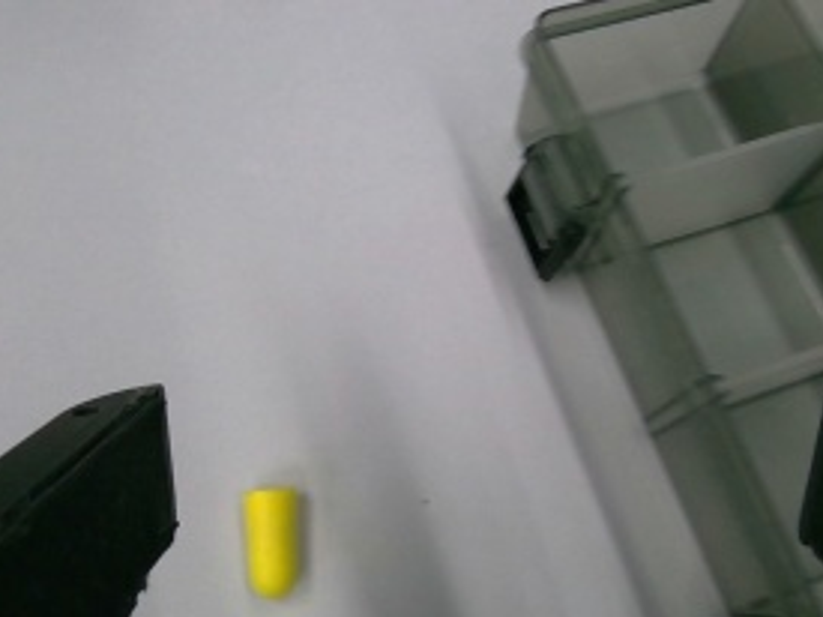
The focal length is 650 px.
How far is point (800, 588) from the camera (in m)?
0.119
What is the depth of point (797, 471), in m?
0.165
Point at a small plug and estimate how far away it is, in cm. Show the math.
Location: (270, 543)
Edge pixels: (270, 489), (270, 597)
Size in pixels = 597 − 489 = 108 px
Physical size ≈ 2.4 cm
Distance from the camera = focal length × physical size ÷ size in pixels = 650 × 2.4 ÷ 108 = 14.4 cm
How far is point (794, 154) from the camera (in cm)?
15.6
